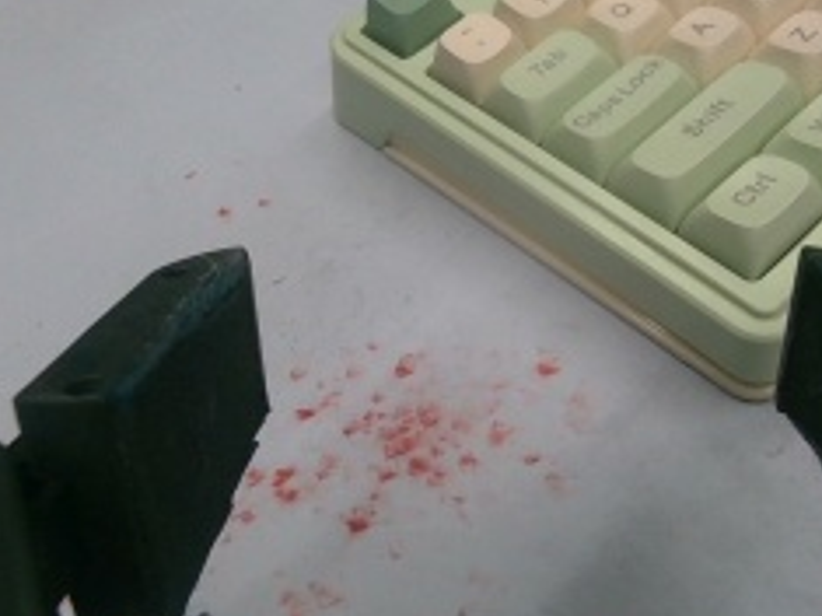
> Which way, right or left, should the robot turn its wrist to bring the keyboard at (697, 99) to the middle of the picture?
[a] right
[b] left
[a] right
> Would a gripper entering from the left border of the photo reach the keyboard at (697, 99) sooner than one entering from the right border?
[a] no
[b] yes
[a] no
